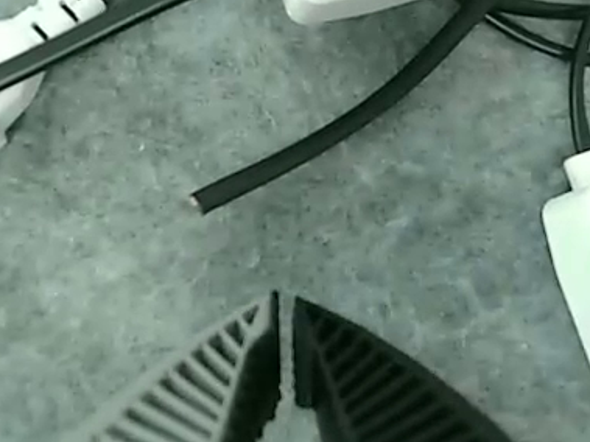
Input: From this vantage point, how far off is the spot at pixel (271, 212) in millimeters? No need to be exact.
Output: 158 millimetres
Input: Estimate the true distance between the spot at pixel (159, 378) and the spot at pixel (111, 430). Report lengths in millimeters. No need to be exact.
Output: 11 millimetres
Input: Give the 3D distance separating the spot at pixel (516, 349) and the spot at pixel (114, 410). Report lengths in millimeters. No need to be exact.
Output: 97 millimetres
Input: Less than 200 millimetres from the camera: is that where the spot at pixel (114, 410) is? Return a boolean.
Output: True
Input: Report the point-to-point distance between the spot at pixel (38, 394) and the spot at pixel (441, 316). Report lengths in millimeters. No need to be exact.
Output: 87 millimetres
